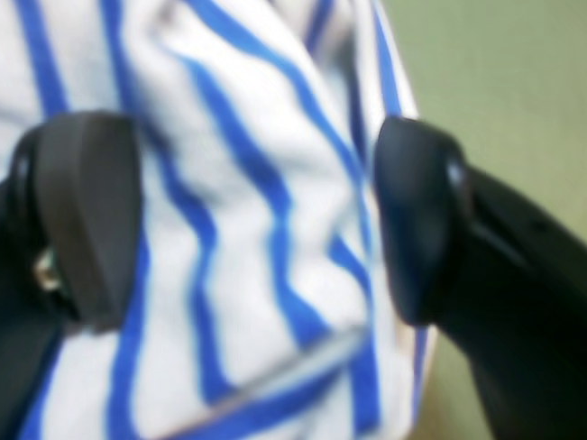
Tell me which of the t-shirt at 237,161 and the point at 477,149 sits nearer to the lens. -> t-shirt at 237,161
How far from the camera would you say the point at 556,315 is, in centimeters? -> 6.6
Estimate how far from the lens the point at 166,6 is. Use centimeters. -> 11.8
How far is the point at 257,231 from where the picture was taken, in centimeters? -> 12.0
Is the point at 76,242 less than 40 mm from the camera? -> no
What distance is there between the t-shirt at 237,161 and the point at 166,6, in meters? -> 0.043
